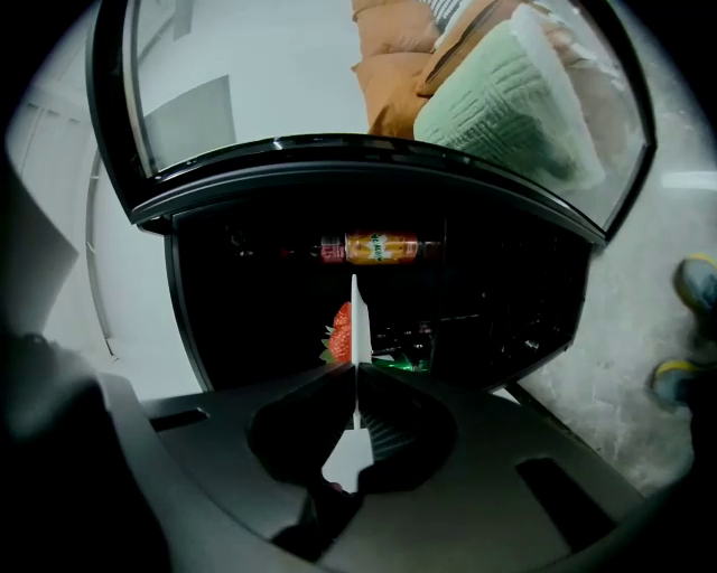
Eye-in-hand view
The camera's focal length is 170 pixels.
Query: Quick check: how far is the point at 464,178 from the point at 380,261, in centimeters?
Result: Between the point at 464,178 and the point at 380,261, the distance is 16.2 cm.
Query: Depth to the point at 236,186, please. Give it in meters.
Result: Looking through the camera, the point at 236,186 is about 0.114 m away.
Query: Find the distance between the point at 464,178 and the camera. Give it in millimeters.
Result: The depth of the point at 464,178 is 131 mm.
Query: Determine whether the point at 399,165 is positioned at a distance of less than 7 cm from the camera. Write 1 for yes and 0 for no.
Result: 0
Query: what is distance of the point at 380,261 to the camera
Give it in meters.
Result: From the lens, the point at 380,261 is about 0.263 m away.
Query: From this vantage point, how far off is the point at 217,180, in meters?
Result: From where the picture was taken, the point at 217,180 is about 0.106 m away.
